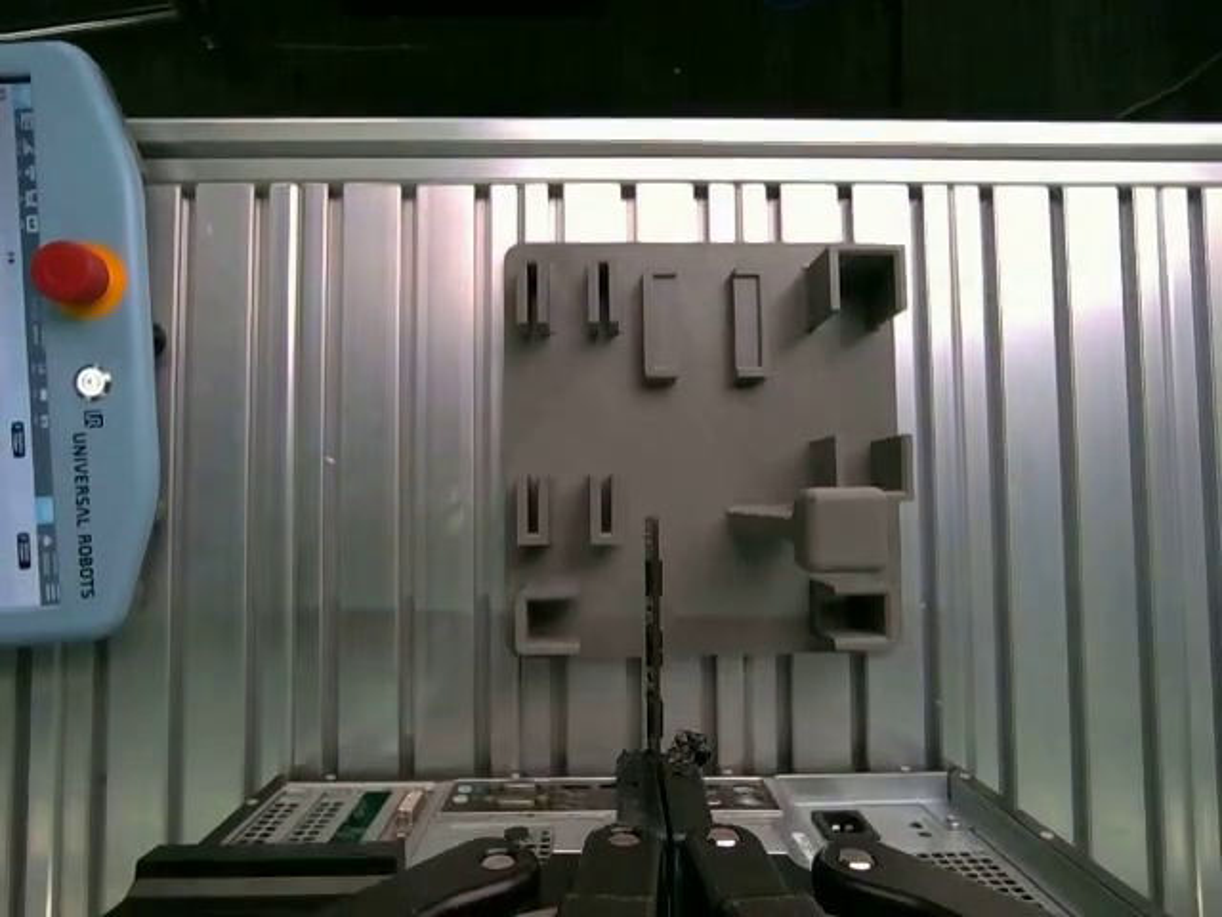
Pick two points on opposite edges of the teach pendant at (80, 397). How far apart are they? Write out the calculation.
Physical size ≈ 28.9 cm
Endpoints: (80, 50), (80, 639)
Apparent size = 639 − 50 = 589 px
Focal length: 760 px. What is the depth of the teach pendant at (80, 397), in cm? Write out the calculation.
Depth = focal length × physical size ÷ apparent size = 760 × 28.9 ÷ 589 = 37.3 cm
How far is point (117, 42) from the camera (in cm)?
109.7
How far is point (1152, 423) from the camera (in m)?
0.41
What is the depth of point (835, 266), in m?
0.36
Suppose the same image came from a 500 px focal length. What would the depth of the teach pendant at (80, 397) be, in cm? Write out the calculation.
Depth = focal length × physical size ÷ apparent size = 500 × 28.9 ÷ 589 = 24.5 cm
